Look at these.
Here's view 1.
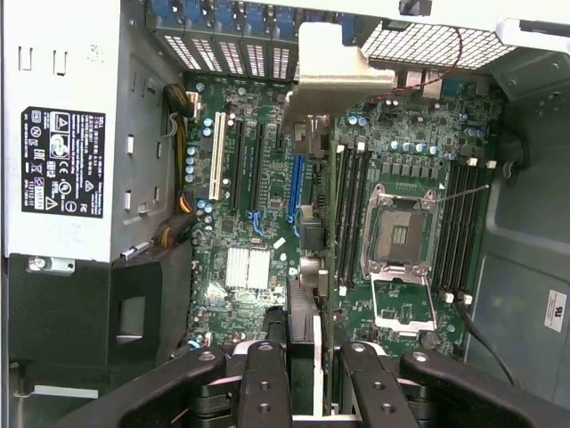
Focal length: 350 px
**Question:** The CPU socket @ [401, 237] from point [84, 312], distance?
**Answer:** 297 millimetres.

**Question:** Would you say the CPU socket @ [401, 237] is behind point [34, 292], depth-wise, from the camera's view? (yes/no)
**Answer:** Yes.

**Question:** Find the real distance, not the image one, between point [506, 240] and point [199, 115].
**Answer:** 329 millimetres.

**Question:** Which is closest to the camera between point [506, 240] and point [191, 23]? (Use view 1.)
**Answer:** Point [191, 23].

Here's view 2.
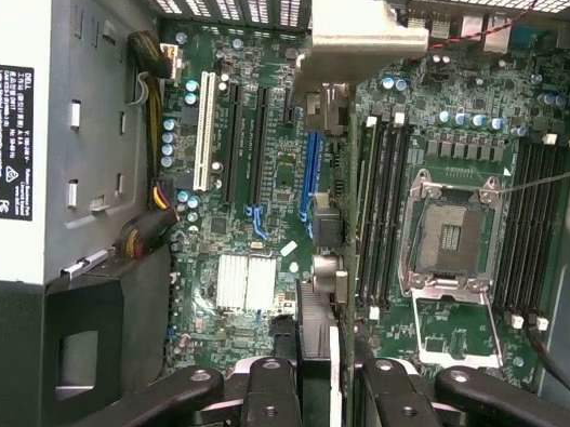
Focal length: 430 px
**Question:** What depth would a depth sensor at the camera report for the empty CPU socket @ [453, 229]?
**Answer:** 333 millimetres.

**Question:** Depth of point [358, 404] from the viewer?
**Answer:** 110 millimetres.

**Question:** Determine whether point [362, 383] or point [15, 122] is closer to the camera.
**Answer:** Point [362, 383].

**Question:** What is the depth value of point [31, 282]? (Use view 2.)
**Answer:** 189 millimetres.

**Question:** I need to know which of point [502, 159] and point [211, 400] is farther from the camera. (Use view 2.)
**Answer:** Point [502, 159].

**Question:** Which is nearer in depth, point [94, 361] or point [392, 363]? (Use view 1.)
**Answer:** Point [392, 363].

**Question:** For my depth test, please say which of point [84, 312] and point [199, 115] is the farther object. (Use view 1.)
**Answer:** Point [199, 115].

